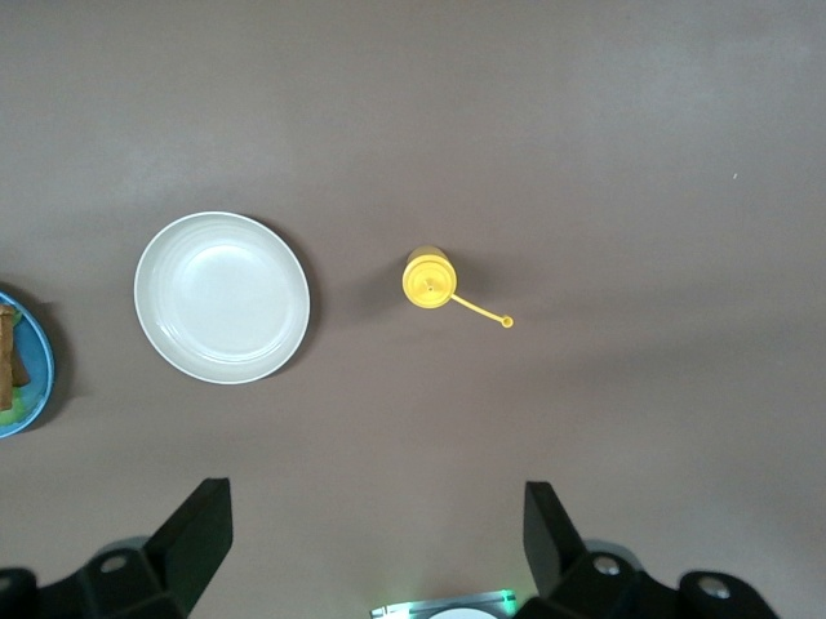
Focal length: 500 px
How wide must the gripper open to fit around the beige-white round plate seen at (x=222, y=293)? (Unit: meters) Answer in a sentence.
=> Measured across, the beige-white round plate seen at (x=222, y=293) comes to 0.20 meters.
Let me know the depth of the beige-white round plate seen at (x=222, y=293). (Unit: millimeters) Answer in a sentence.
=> The beige-white round plate seen at (x=222, y=293) is at a depth of 576 millimeters.
